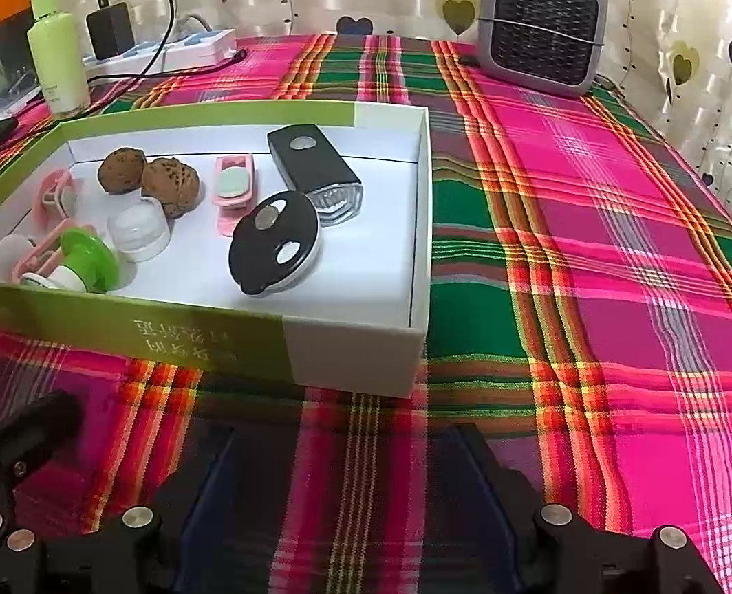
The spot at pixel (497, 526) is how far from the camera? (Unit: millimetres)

73

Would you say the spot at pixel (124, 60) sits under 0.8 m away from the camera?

yes

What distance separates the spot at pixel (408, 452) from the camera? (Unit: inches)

4.7

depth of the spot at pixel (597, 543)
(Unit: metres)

0.064

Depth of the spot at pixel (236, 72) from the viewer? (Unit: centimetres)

35.4

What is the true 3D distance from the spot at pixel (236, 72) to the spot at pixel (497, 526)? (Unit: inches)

16.2

